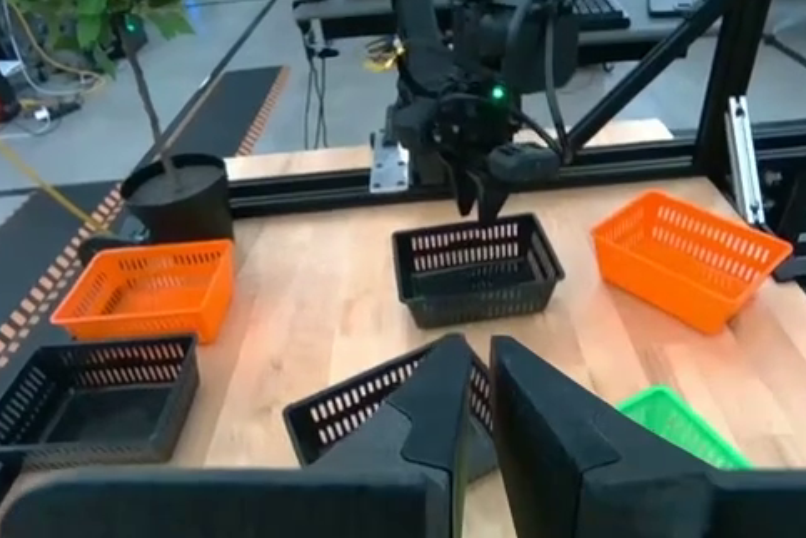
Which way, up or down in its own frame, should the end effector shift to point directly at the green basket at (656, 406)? down
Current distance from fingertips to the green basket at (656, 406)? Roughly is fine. 34 cm
